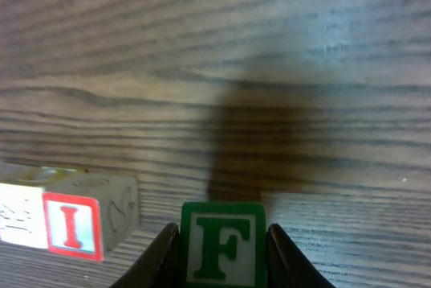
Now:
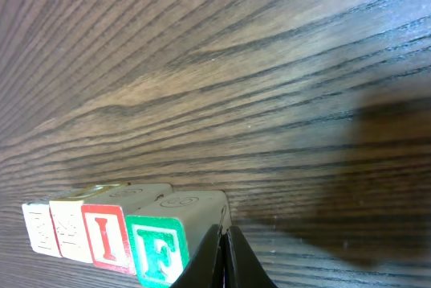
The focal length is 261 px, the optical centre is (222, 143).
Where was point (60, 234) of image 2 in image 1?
[4, 218]
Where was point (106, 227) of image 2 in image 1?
[74, 216]
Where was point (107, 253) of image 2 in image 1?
[71, 240]
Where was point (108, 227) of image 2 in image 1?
[77, 217]
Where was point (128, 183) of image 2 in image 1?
[86, 170]
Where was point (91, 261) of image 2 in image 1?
[46, 246]
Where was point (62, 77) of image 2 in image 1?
[11, 38]
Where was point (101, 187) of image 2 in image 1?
[53, 170]
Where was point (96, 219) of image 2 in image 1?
[62, 208]
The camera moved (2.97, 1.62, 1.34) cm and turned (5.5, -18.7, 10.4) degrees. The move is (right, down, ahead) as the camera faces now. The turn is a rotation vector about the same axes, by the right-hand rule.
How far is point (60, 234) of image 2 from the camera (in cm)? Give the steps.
In image 1: (4, 218)
Lens distortion: small
Without the rotation = (4, 218) rotated by (-5.5, 18.7, -10.4) degrees = (132, 256)
Parallax in x = 132 - 60 = 72 px
Pixels from centre = 132 - 222 = -90 px
Depth = (focal length * move right - pixels from centre * move ahead) / parallax = (261 * 2.97 - (-90) * 1.34) / 72 = (775.17 - (-120.6)) / 72 = 895.77 / 72 = 12.4 cm
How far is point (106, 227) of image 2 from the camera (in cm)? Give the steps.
In image 1: (74, 216)
Lens distortion: small
Without the rotation = (74, 216) rotated by (-5.5, 18.7, -10.4) degrees = (184, 251)
Parallax in x = 184 - 106 = 78 px
Pixels from centre = 184 - 222 = -38 px
Depth = (focal length * move right - pixels from centre * move ahead) / parallax = (261 * 2.97 - (-38) * 1.34) / 78 = (775.17 - (-50.92)) / 78 = 826.09 / 78 = 10.6 cm
